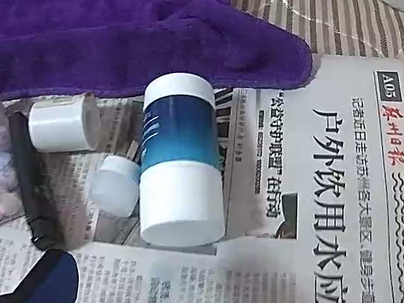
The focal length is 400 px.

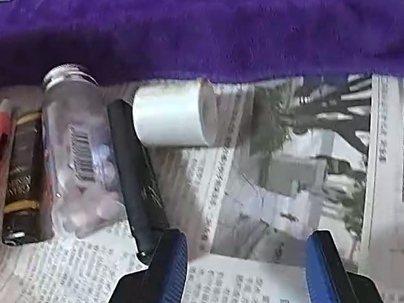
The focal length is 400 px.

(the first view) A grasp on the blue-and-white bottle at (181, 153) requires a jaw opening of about 3.5 cm.
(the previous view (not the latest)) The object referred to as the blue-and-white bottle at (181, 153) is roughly 8.1 cm long.
